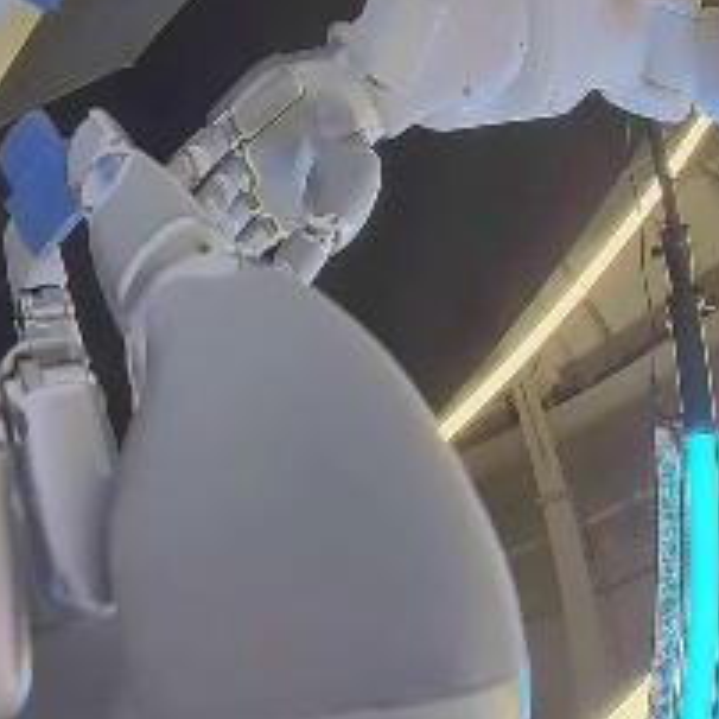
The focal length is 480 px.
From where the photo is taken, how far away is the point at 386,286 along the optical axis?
120.3 cm

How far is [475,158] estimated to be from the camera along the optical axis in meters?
1.190

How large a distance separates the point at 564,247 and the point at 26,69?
142.6 centimetres

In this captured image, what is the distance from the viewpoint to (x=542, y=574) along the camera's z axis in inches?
105.55

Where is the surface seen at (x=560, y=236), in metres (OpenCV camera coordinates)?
(0.601, -0.268, 1.396)

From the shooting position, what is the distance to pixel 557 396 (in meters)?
3.412

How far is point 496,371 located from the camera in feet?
8.101

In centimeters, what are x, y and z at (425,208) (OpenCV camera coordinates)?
(16.9, -28.6, 117.6)

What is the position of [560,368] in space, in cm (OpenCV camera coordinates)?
(148.1, 6.1, 353.1)

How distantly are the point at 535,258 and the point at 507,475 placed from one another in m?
1.908

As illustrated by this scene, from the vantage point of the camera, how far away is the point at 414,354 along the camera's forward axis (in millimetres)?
1303

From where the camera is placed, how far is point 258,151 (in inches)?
9.62

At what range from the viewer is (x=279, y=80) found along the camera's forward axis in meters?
0.237

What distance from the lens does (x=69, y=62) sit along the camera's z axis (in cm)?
37.3
